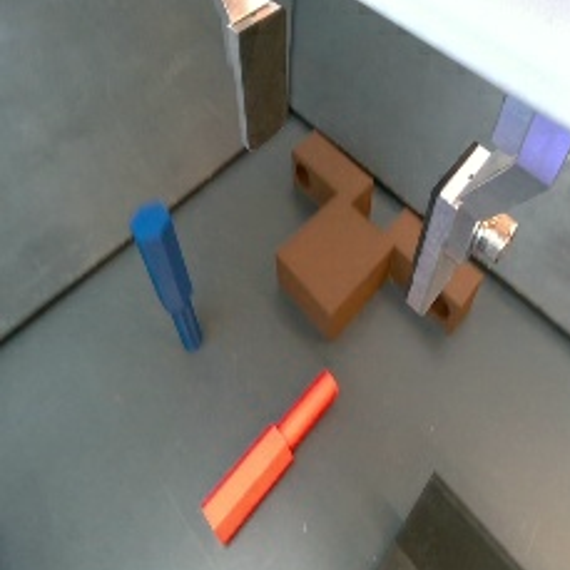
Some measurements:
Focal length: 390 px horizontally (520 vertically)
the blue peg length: 96 mm
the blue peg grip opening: 18 mm
